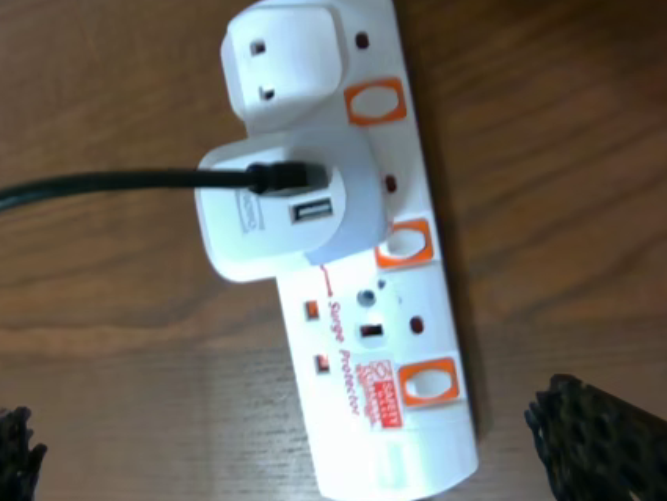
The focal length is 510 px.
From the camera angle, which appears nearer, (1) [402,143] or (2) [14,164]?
(1) [402,143]

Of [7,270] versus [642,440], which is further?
[7,270]

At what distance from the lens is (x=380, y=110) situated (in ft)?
0.635

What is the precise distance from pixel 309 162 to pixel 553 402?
0.311ft

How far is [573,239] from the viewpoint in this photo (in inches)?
8.17

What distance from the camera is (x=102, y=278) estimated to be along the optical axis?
0.844 ft

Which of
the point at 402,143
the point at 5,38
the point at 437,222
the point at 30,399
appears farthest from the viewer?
the point at 30,399

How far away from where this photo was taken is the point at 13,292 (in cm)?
27.3

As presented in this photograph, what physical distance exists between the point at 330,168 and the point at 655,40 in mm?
127

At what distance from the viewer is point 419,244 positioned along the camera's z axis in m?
0.198

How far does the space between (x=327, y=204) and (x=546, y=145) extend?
0.095 metres

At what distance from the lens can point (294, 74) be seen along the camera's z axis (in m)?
0.193

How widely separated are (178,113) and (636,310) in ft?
0.684

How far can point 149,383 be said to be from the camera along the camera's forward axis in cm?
25.7

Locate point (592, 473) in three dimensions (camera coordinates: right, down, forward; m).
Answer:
(0.040, 0.035, 0.085)

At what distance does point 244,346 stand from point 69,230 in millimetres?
116

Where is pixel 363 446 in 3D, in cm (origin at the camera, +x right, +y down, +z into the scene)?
(1.1, 7.8, 20.7)

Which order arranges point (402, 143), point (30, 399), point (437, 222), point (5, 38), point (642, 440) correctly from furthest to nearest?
point (30, 399) > point (5, 38) > point (437, 222) > point (402, 143) > point (642, 440)

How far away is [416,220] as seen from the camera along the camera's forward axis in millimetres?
198

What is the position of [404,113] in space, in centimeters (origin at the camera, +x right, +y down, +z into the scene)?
(2.5, -5.1, 19.5)

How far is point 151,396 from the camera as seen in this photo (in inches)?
10.13

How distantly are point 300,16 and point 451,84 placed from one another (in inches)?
2.59
